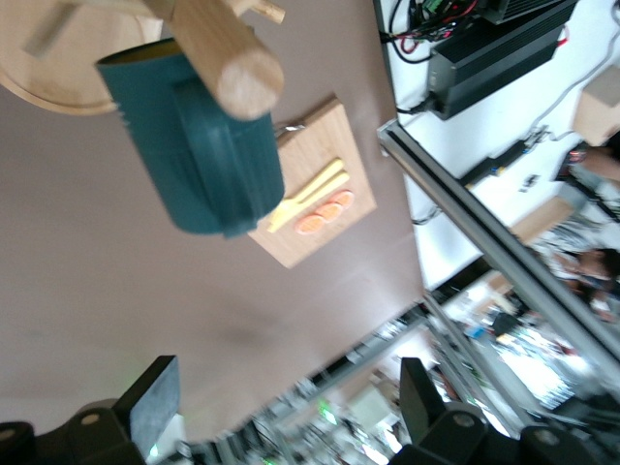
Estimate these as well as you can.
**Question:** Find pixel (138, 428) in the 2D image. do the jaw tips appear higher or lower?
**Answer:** higher

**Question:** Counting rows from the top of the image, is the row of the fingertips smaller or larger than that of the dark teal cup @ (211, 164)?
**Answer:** larger

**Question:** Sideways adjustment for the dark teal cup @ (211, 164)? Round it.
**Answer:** 3 cm to the left

